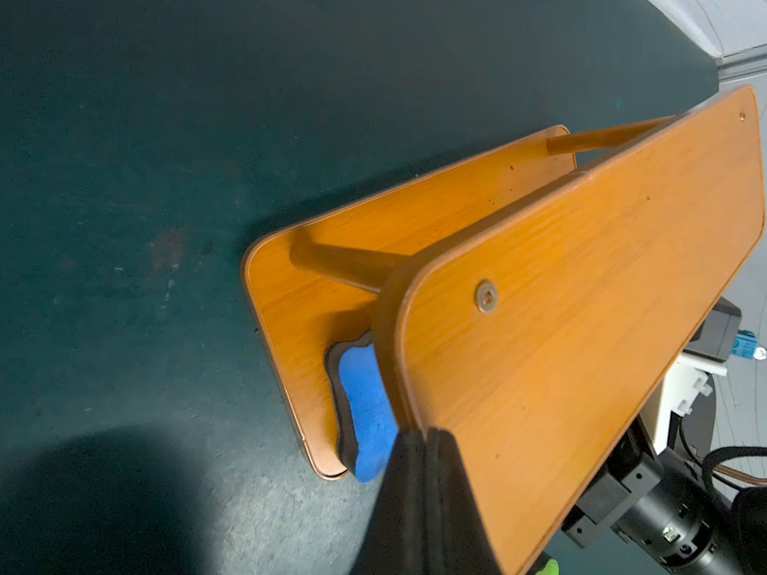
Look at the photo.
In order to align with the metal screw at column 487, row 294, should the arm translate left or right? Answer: The metal screw at column 487, row 294? right.
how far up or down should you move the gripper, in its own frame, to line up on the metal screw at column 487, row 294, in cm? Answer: You'd move 3.1 cm up.
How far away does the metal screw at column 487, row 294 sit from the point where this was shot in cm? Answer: Depth: 9.7 cm.
